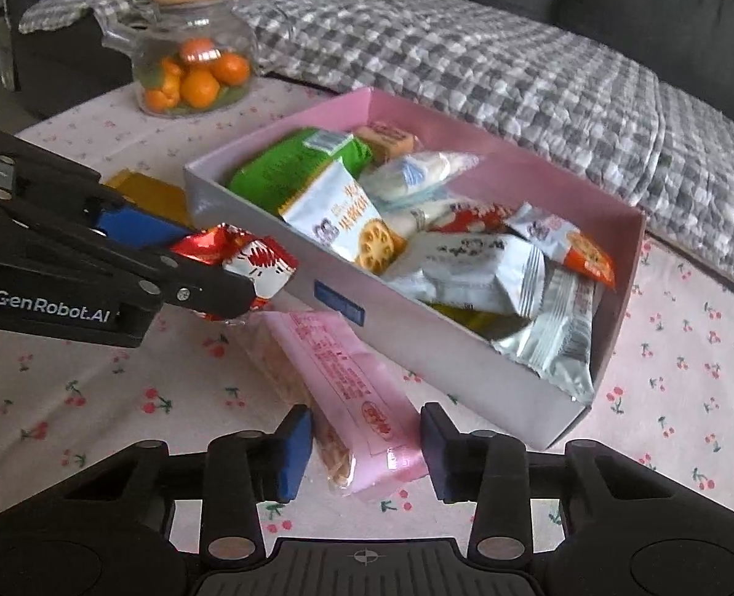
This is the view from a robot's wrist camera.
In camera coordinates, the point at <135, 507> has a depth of 6 cm.
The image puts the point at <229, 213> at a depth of 24 cm.
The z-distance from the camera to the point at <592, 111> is 35 cm.
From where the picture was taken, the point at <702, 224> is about 30 cm away.
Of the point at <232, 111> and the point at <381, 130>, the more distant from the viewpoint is the point at <232, 111>.
